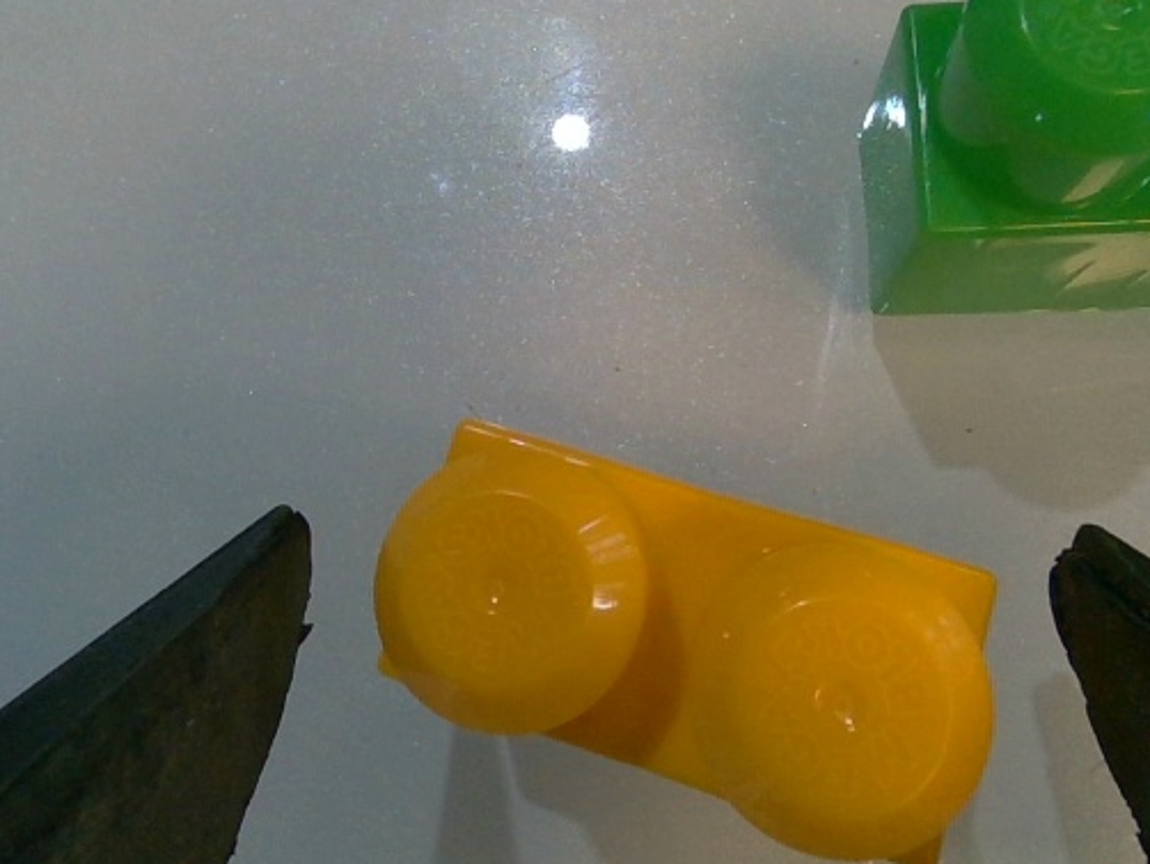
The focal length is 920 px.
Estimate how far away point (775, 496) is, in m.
0.142
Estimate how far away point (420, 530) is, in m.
0.091
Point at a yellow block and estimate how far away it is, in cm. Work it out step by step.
Position in the image: (656, 629)
Endpoints: (381, 559), (990, 738)
Size in pixels = √((990 - 381)² + (738 - 559)²) = 635 px
Actual size ≈ 5.9 cm
Distance from the camera = focal length · actual size / size in pixels = 920 · 5.9 / 635 = 8.5 cm
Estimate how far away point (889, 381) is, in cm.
14.4
